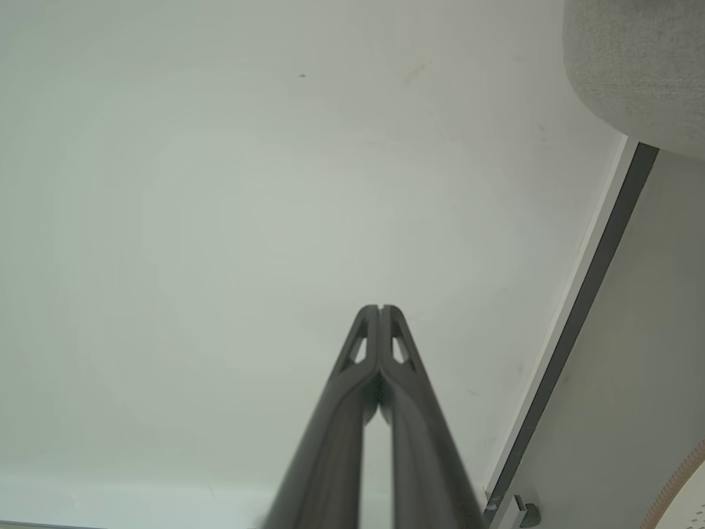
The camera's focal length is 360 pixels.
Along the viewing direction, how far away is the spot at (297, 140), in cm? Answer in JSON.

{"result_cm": 58.2}

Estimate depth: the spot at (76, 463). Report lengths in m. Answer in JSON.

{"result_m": 0.933}

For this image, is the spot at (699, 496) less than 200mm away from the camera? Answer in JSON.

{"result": false}

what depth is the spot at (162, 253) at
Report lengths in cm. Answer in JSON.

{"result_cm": 67.2}

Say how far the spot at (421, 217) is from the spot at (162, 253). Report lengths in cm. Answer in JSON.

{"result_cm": 46.4}

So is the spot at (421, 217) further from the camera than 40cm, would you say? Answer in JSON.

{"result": true}

